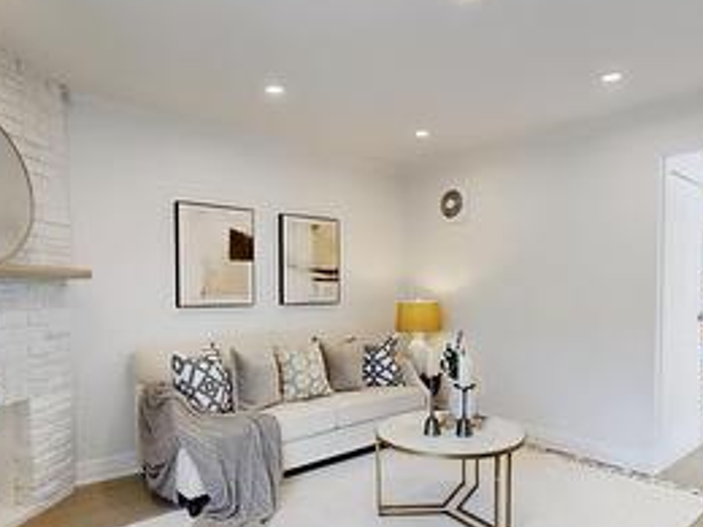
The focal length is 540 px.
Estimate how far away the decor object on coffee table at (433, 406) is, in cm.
294.3
